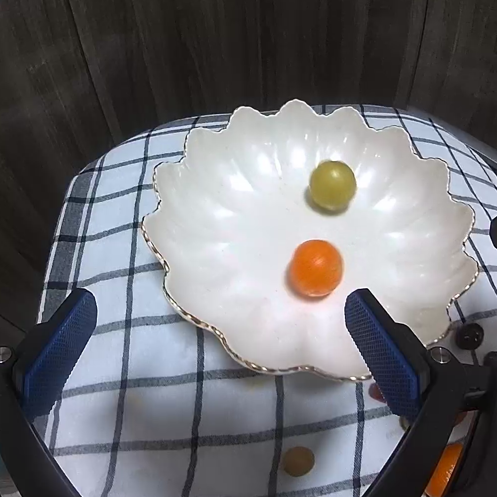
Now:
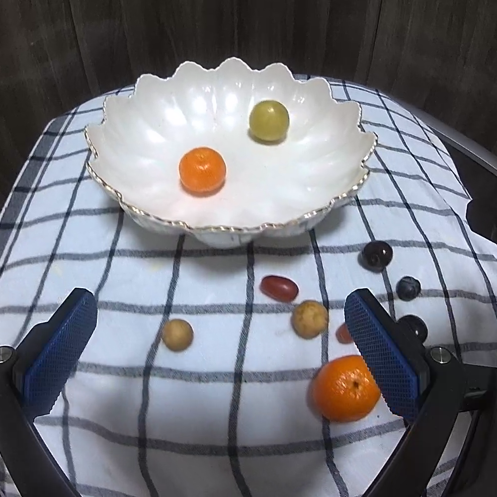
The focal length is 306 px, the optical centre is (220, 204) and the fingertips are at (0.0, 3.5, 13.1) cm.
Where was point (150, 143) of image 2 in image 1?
[215, 219]
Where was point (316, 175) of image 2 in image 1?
[412, 249]
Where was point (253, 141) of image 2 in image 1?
[318, 212]
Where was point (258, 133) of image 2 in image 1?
[321, 201]
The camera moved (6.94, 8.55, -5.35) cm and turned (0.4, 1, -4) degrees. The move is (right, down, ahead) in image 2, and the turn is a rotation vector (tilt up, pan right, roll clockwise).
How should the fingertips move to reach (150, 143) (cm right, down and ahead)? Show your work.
In image 1: (215, 219)
Lens distortion: small
Without the rotation = (215, 219) rotated by (-0.4, -1, 4) degrees = (209, 221)
Shift in y = 221 - 143 = 78 px
Pixels from centre = 221 - 204 = 17 px
Depth = (focal length × move down - pixels from centre × move ahead) / shift = (306 × 8.55 - 17 × (-5.35)) / 78 = (2616.3 - (-90.95)) / 78 = 2707.25 / 78 = 34.7 cm
Right of the camera ≈ -8.2 cm
Down from the camera ≈ -7.2 cm
From the fingertips = (right, down, depth) - fingertips = (-8.2, -7.2, 34.7) - (0.0, 3.5, 13.1) = (-8.2, -10.7, 21.6) cm
Would the fingertips close on that exact spot? no
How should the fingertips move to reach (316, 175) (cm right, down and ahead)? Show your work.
In image 1: (412, 249)
Lens distortion: too large to triangulate
Depth by eye ≈ 30.5 cm
Right of the camera ≈ 10.0 cm
Down from the camera ≈ -3.0 cm
From the fingertips = (right, down, depth) - fingertips = (10.0, -3.0, 30.5) - (0.0, 3.5, 13.1) = (10.0, -6.5, 17.4) cm
Would the fingertips close on that exact spot? no
